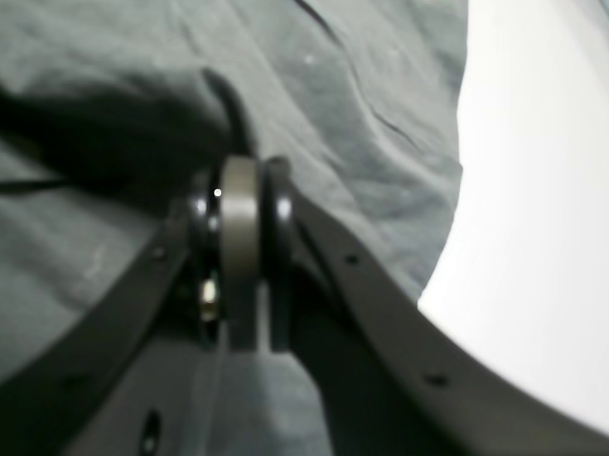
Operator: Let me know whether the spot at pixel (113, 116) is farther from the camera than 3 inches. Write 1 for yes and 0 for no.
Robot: 1
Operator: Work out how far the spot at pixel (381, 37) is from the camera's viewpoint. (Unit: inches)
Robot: 8.5
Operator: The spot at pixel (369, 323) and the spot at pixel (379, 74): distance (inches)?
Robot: 6.5
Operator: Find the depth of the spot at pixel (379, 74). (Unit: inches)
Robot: 8.3
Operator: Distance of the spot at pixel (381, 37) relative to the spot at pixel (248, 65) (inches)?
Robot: 3.0
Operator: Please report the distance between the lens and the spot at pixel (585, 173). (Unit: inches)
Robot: 12.5
